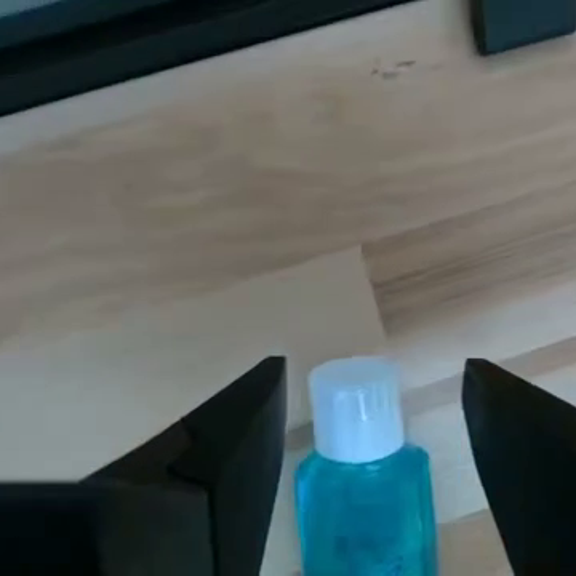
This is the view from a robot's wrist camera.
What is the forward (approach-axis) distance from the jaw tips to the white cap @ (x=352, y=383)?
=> 0.3 in
